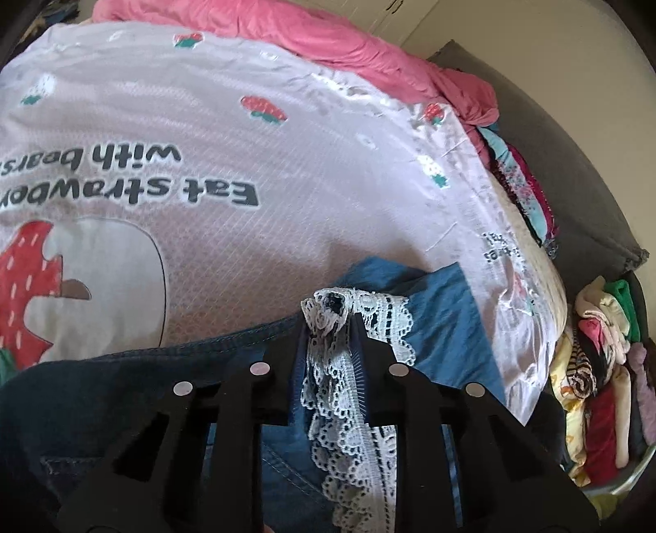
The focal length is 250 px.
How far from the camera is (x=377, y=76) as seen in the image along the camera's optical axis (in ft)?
1.976

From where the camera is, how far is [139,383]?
0.243 feet

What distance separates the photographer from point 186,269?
4.77 inches

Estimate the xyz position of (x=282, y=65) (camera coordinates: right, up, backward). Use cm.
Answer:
(-8.0, 34.8, -34.6)

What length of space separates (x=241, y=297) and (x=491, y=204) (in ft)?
1.947

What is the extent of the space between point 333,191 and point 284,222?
0.229 ft

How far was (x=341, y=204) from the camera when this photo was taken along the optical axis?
0.219 metres

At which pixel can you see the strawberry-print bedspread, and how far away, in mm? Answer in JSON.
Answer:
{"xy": [246, 164], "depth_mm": 182}

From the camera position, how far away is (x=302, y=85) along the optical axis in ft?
1.122

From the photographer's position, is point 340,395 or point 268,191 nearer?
point 340,395

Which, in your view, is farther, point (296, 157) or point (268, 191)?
point (296, 157)

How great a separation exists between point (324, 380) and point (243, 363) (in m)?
0.037

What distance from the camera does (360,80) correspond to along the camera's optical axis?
46.1 cm

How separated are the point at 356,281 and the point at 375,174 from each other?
17.5 cm

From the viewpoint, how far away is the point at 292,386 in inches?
2.89

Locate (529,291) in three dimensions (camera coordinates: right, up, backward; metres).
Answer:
(0.415, -0.063, -0.392)

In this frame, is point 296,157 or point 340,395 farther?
point 296,157

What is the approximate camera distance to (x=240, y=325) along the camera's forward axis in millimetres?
121
